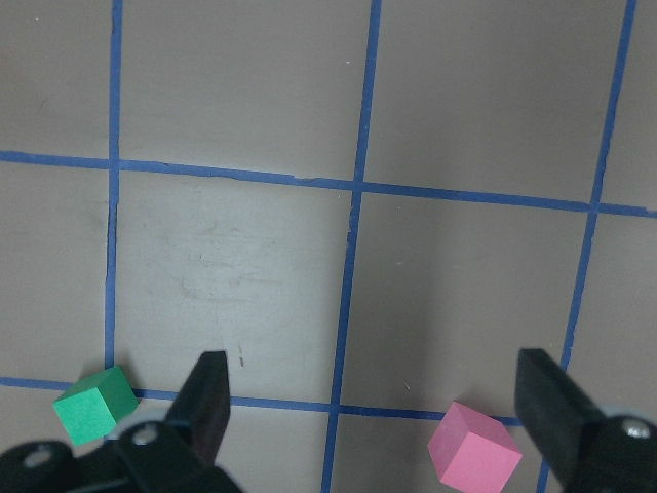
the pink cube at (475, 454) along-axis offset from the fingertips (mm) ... 265
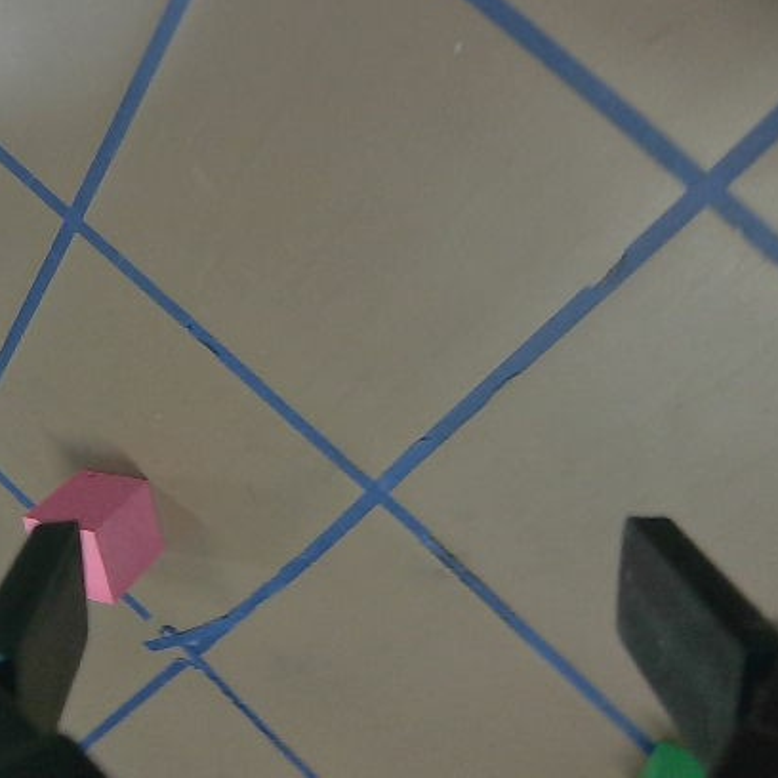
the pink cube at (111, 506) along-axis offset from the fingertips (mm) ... 367
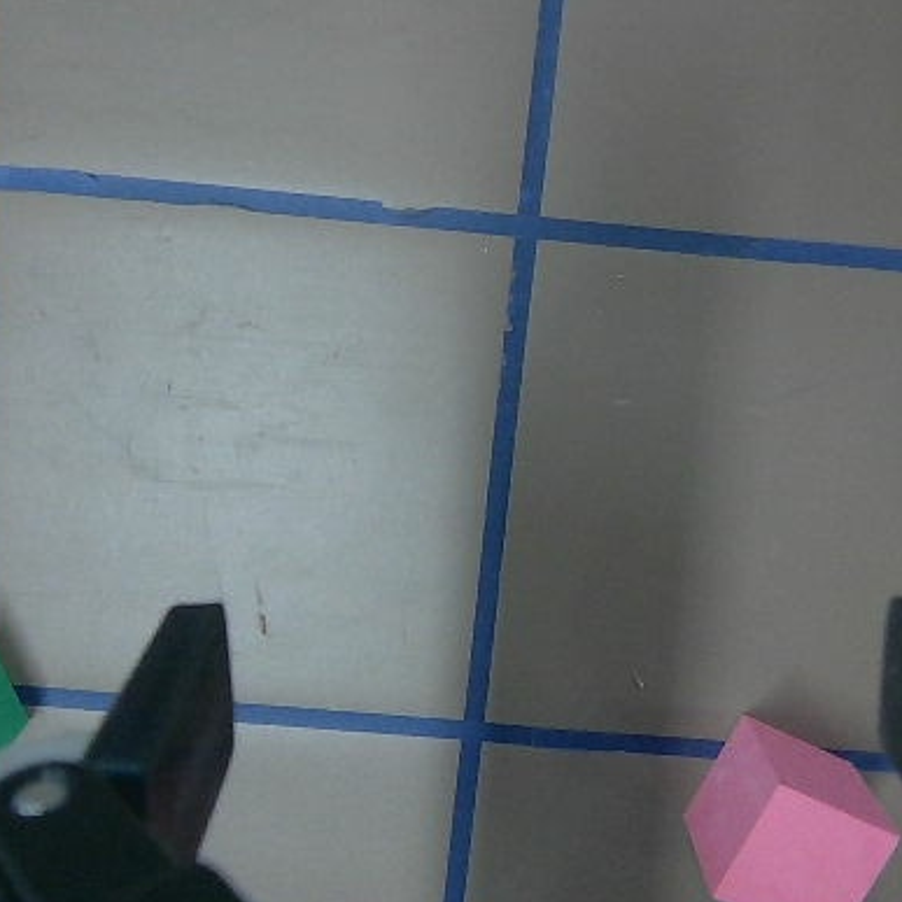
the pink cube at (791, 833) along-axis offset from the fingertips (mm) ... 265
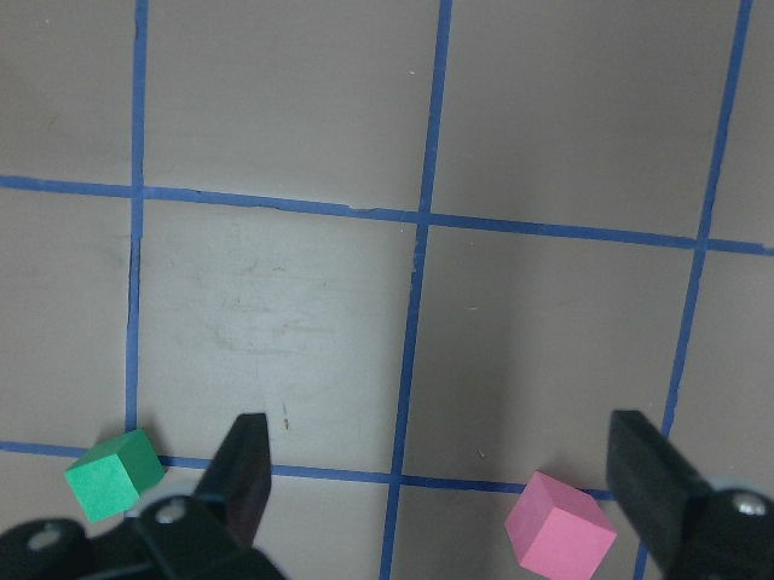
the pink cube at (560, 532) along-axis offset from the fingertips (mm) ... 266
